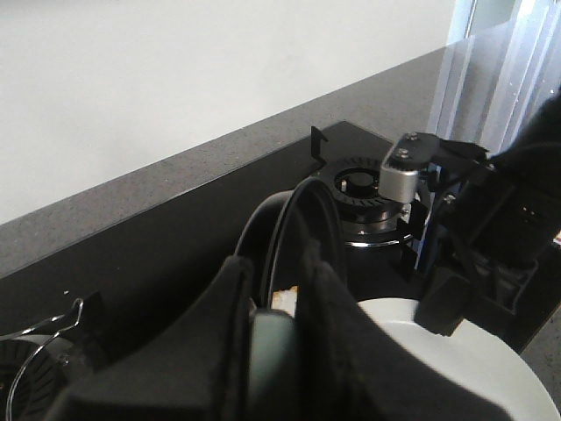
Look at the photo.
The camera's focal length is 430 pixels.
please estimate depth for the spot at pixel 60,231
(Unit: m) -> approximately 0.538 metres
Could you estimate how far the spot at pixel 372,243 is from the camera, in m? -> approximately 0.499 metres
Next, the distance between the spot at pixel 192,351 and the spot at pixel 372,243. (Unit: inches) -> approximately 17.5 inches
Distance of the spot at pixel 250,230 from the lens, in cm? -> approximately 16.7 centimetres
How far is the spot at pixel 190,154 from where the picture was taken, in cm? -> approximately 68.0 centimetres
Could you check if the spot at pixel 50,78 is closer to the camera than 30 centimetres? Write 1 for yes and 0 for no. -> 0
